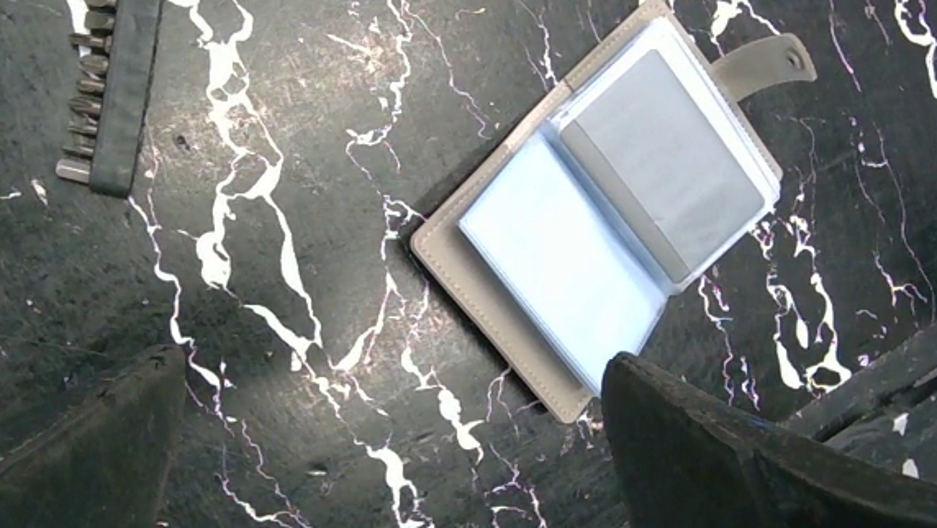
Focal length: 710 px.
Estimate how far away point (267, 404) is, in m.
0.271
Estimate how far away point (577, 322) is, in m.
0.275
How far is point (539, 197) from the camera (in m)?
0.279
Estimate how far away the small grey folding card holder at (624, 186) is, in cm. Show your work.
True size ≈ 17.4 cm
Edge pixels: (487, 335), (765, 38)
Size in pixels = √((765 - 487)² + (335 - 38)²) = 407 px
Distance from the camera = focal length × true size / size in pixels = 710 × 17.4 / 407 = 30.4 cm
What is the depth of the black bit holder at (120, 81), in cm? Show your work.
True size ≈ 2.5 cm
Edge pixels: (82, 76), (150, 86)
Size in pixels = √((150 - 82)² + (86 - 76)²) = 69 px
Distance from the camera = focal length × true size / size in pixels = 710 × 2.5 / 69 = 25.7 cm
